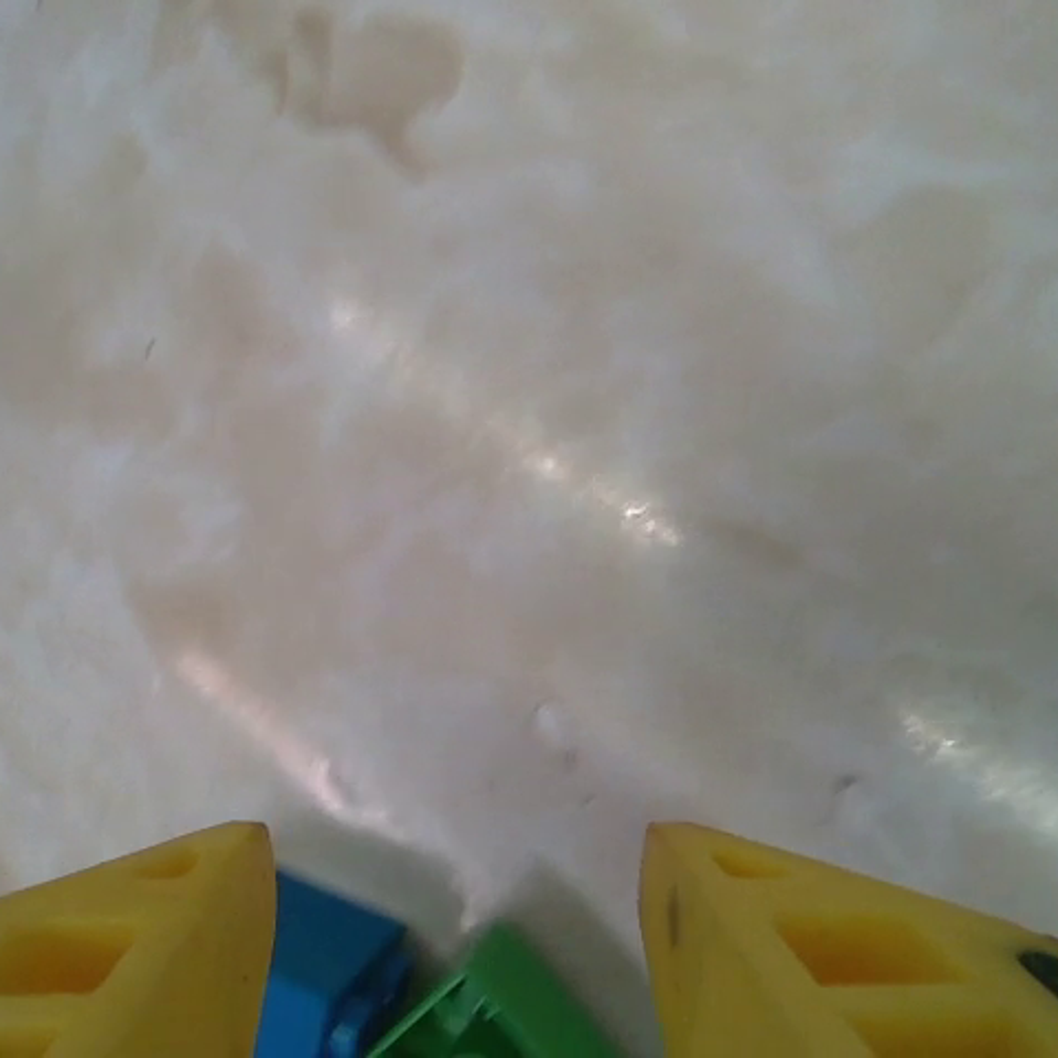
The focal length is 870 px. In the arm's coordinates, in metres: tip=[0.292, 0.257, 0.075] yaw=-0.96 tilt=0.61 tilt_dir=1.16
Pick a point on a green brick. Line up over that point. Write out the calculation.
Green brick: at (497, 1010)
Spot straight below the gripper: (578, 757)
Gap right in the image ~ -0.009 m
Gap up in the image ~ -0.035 m
Image right, in the arm's axes = (cos(yaw), sin(yaw)) = (cos(-0.96), sin(-0.96)) = (0.574, -0.819)
Image up, in the arm's axes = (-sin(yaw), cos(yaw)) = (0.819, 0.574)
Move = gap right * image right + gap up * image up = -0.009 * (0.574, -0.819) + (-0.035) * (0.819, 0.574) = (-0.034, -0.013) m
Target = tip + move = (0.292, 0.257) + (-0.034, -0.013) = (0.258, 0.244) m
Distance to move = sqrt((-0.034)**2 + (-0.013)**2) = 0.036 m
Lined up to begin with (within 0.02 m)? 0.036 >= 0.02, so no
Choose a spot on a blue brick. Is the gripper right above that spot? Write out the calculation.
Blue brick: at (331, 970)
Spot straight below the gripper: (578, 757)
Gap right in the image ~ -0.037 m
Gap up in the image ~ -0.032 m
Image right, in the arm's axes = (cos(yaw), sin(yaw)) = (cos(-0.96), sin(-0.96)) = (0.574, -0.819)
Image up, in the arm's axes = (-sin(yaw), cos(yaw)) = (0.819, 0.574)
Move = gap right * image right + gap up * image up = -0.037 * (0.574, -0.819) + (-0.032) * (0.819, 0.574) = (-0.047, 0.012) m
Target = tip + move = (0.292, 0.257) + (-0.047, 0.012) = (0.245, 0.269) m
Distance to move = sqrt((-0.047)**2 + 0.012**2) = 0.049 m
Lined up (within 0.02 m)? 0.049 >= 0.02, so no
